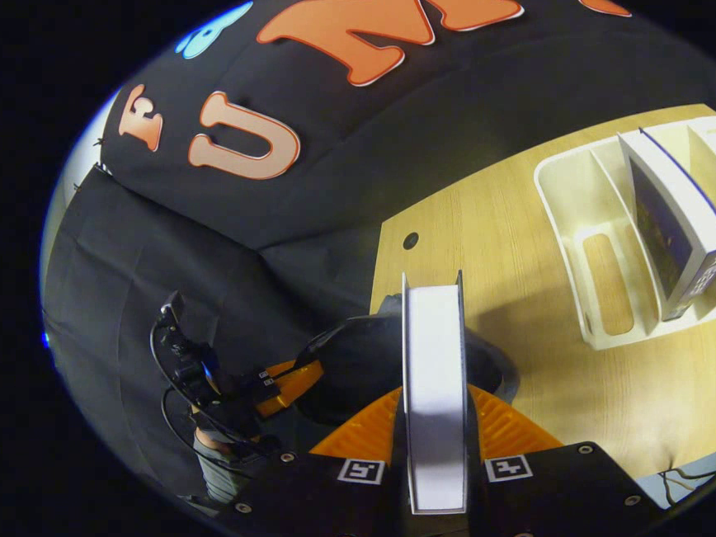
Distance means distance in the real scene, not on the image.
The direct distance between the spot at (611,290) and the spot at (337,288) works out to 101.1 centimeters.
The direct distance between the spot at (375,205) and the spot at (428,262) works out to 29.4 centimeters.
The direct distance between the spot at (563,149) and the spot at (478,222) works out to 30.6 centimeters.
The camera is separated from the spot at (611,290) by 24.9 centimeters.
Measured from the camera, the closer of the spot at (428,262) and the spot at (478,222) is the spot at (478,222).
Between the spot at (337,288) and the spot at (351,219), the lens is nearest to the spot at (351,219).
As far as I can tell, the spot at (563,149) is 41.5 centimeters from the camera.
